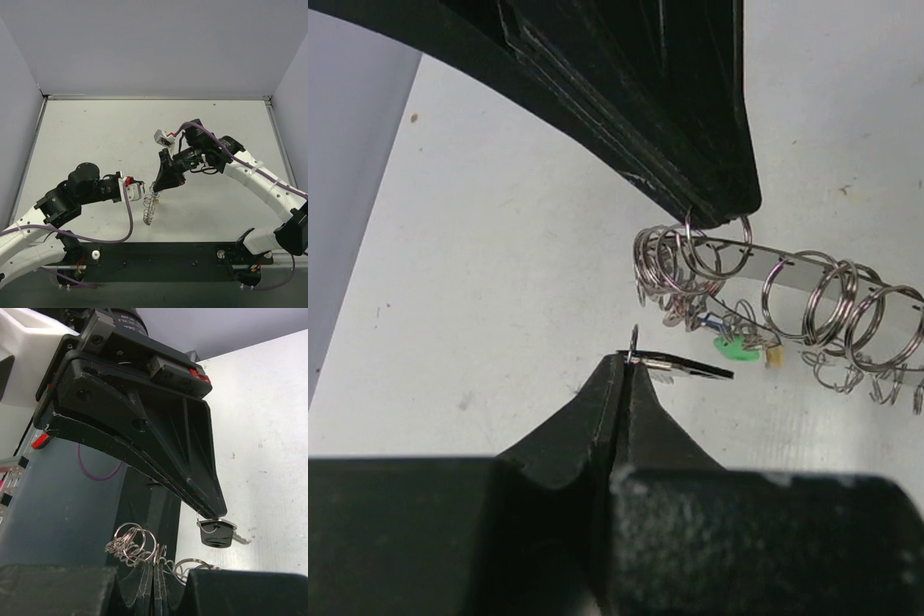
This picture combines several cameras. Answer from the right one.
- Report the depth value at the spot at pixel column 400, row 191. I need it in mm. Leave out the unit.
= 667
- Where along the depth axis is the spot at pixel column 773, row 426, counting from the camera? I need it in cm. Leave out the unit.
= 34.3
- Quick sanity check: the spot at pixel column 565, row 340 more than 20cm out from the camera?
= yes
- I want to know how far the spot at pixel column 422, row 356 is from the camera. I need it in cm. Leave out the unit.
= 55.0
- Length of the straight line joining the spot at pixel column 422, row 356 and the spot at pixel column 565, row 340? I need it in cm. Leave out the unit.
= 18.8
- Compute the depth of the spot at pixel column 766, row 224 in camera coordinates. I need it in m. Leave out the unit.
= 0.390
